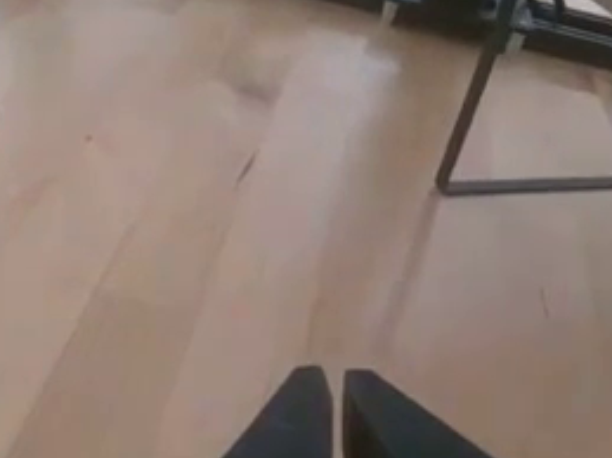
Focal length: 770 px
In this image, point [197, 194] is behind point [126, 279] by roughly 63 mm.
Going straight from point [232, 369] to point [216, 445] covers 38 mm.
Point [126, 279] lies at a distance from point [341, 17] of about 369 mm.
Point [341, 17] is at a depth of 634 mm.
